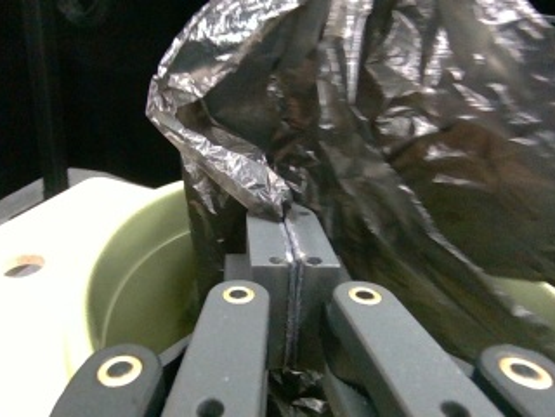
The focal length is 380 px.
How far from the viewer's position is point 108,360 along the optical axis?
5.5 centimetres

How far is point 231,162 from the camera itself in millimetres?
109

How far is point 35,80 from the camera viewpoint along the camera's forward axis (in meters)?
1.319

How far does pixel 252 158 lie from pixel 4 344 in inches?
13.34

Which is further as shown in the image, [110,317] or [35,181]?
[35,181]

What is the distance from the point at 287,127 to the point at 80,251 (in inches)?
16.60

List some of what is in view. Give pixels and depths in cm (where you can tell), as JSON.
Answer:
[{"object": "black bag", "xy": [398, 131]}, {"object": "pot", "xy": [137, 278], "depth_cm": 19.0}]

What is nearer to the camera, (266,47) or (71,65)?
(266,47)

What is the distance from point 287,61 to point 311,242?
5.3 cm

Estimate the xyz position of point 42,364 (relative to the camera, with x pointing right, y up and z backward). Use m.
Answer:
(-0.203, -0.135, -0.306)

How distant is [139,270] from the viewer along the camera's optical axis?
0.192 metres

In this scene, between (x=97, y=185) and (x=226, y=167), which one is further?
(x=97, y=185)

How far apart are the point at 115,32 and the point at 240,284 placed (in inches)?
60.09

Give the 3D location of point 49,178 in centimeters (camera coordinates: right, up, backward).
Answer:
(-97.6, 13.0, -151.9)

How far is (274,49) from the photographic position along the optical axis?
0.106 meters

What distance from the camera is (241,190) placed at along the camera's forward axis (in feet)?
0.348

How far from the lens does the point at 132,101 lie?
56.44 inches

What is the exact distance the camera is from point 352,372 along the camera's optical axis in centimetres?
6.9
